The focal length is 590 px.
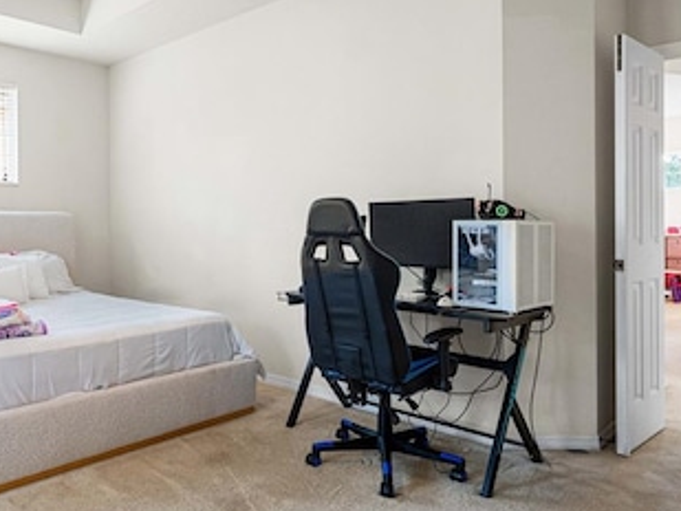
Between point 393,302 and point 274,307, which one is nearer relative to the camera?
point 393,302

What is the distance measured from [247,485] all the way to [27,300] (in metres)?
2.16

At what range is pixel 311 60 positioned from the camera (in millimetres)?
3879

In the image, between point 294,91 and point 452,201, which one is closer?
point 452,201

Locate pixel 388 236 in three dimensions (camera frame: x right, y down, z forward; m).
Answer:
(0.23, -0.11, 3.41)

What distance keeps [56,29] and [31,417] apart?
3152 mm

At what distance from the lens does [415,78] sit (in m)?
3.51

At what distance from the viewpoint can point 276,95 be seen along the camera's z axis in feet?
13.3

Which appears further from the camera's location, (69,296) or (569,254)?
(69,296)

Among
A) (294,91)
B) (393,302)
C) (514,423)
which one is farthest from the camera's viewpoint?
(294,91)

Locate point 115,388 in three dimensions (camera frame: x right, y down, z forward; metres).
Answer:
(-1.10, 0.66, 2.75)

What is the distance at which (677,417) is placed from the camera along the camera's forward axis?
405 centimetres

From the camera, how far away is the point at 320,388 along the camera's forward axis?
396cm

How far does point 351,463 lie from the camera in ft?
9.69

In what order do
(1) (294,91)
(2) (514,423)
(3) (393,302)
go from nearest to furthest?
1. (3) (393,302)
2. (2) (514,423)
3. (1) (294,91)

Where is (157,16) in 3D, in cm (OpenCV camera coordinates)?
(-134, -175, 407)

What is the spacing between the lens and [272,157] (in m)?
4.11

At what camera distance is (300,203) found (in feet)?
13.1

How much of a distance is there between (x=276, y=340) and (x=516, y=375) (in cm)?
173

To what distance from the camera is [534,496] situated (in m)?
2.77

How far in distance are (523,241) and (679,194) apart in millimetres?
8933

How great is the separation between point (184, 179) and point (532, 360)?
282cm

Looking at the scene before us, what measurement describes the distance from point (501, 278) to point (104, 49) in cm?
375
